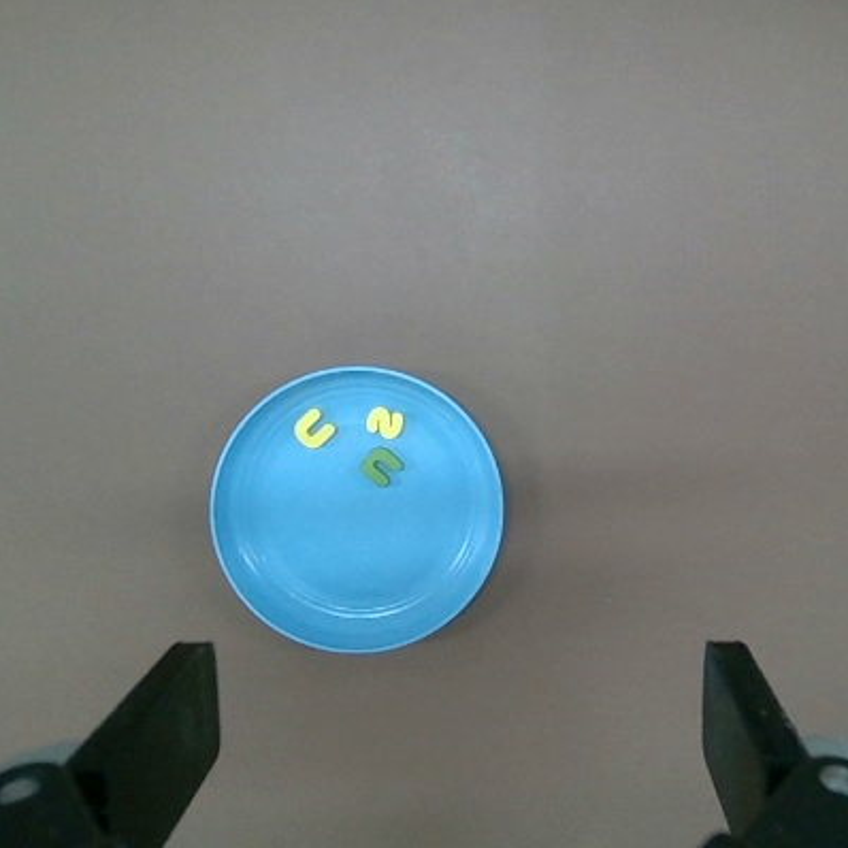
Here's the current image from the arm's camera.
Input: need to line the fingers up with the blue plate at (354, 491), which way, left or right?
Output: left
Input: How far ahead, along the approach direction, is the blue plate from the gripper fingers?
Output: 41.1 centimetres
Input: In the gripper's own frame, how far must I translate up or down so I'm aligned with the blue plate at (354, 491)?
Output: down by 7.6 centimetres
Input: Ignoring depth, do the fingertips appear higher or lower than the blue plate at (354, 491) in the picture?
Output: lower
